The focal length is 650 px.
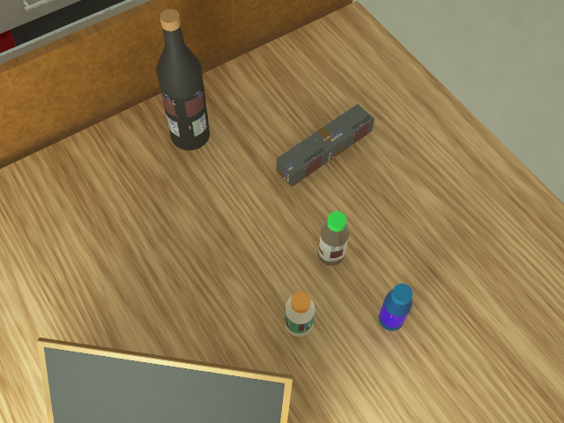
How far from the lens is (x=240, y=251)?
1136 millimetres

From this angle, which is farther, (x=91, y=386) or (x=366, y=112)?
(x=366, y=112)

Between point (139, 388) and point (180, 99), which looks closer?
point (139, 388)

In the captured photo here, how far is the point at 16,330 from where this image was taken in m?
1.06

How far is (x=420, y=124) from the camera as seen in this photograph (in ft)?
4.21

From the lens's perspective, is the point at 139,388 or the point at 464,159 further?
the point at 464,159

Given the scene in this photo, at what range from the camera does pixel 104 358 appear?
0.85 m

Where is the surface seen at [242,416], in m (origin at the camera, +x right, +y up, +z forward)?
(-0.053, -0.275, 0.874)

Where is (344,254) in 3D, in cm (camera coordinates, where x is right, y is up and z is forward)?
(10.6, -7.3, 111.0)

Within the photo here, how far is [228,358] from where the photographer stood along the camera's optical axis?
103.9cm

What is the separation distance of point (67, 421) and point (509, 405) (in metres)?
0.66

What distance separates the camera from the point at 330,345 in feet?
3.45

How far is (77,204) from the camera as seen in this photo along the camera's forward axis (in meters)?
1.18

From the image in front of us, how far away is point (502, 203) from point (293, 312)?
46.5 centimetres

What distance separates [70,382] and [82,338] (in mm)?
176

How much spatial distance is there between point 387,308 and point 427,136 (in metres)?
0.41

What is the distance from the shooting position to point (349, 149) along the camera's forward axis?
1.25m

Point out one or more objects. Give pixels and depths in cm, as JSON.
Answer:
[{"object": "bottle", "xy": [396, 307], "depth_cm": 99.6}, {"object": "box", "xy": [324, 144], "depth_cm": 120.4}]
